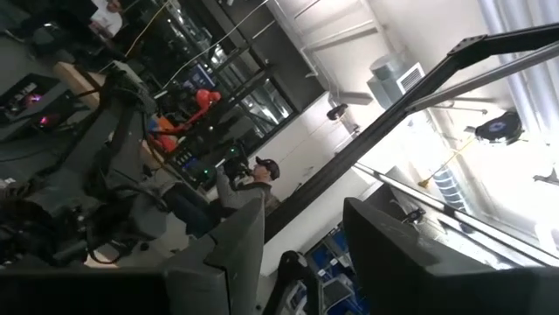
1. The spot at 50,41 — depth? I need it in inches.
about 136.0 in
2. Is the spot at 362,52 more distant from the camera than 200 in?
no
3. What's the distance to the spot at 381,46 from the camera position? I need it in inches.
about 126.3 in
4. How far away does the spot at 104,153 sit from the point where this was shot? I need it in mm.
about 461 mm
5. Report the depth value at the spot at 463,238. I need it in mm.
about 4068 mm
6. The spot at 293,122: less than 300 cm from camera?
no
